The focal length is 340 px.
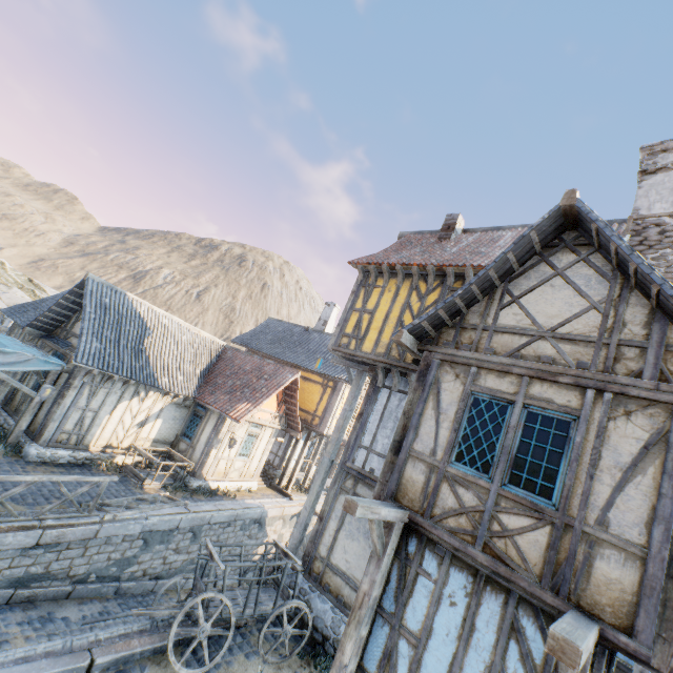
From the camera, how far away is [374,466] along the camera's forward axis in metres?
8.99

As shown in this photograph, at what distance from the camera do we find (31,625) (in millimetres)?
7543

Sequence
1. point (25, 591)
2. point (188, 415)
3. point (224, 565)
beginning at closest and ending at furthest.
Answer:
point (224, 565) < point (25, 591) < point (188, 415)

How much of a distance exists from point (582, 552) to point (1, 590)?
456 inches

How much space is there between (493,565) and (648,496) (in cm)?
212

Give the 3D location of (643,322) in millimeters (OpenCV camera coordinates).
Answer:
(4441, -206, 4875)

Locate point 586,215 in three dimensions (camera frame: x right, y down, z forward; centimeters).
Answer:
(400, -195, 539)

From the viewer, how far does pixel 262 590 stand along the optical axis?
26.2 ft

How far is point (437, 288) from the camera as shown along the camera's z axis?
9.46 m

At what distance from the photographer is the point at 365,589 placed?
17.6 ft

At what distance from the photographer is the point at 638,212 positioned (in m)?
8.48

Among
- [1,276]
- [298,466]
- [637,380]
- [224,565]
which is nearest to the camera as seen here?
[637,380]

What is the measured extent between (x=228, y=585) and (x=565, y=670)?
14.7m

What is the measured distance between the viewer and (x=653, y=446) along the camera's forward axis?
4.25m

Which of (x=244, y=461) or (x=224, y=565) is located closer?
(x=224, y=565)

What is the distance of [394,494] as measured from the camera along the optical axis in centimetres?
606

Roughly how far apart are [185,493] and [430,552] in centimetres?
1135

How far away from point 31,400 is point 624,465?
51.9 ft

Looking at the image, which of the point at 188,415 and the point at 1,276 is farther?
the point at 1,276

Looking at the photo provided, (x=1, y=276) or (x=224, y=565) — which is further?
(x=1, y=276)

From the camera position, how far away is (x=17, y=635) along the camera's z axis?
7.13 metres

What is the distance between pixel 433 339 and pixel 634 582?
439 cm

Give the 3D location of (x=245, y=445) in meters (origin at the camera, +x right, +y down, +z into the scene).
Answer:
(-4.42, 5.29, 16.34)
